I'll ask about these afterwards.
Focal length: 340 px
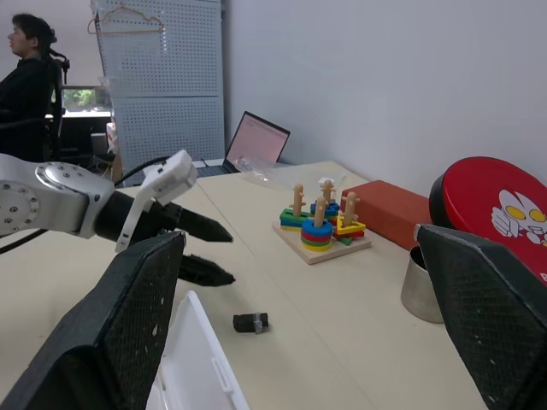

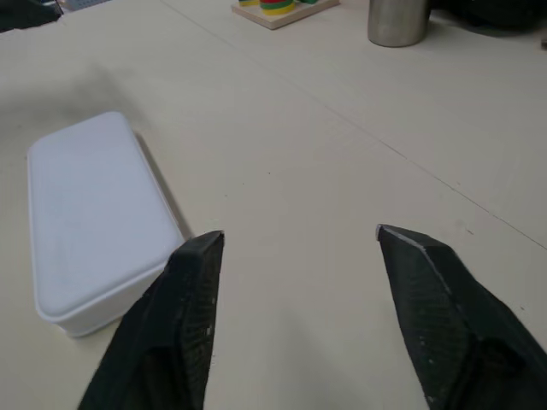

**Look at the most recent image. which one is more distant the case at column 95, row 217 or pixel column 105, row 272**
case at column 95, row 217

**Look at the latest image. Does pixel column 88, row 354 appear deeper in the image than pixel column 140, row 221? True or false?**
False

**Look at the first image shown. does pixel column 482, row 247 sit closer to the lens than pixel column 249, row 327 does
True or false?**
True

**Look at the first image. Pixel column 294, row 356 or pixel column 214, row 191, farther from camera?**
pixel column 214, row 191

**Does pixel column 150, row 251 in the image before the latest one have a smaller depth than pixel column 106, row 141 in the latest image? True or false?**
True

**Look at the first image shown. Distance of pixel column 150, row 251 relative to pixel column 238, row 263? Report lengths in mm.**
429

